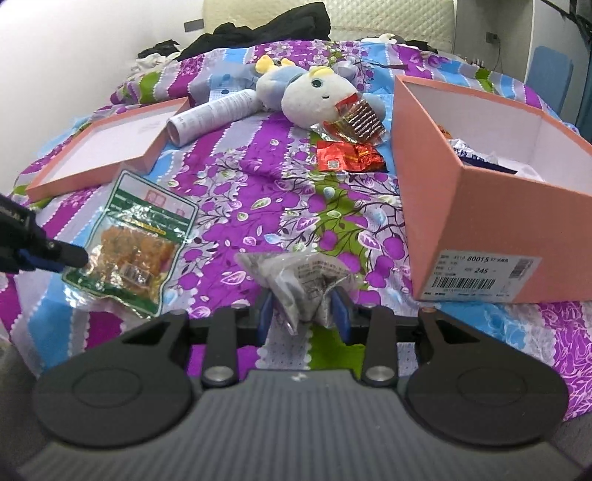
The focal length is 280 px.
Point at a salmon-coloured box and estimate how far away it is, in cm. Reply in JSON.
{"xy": [490, 236], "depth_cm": 14.4}
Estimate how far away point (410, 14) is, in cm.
137.2
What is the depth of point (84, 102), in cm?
108.1
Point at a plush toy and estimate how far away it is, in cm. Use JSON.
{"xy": [307, 97], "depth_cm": 40.7}
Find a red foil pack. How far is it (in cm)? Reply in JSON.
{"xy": [333, 156], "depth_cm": 38.2}
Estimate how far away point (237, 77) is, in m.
0.59
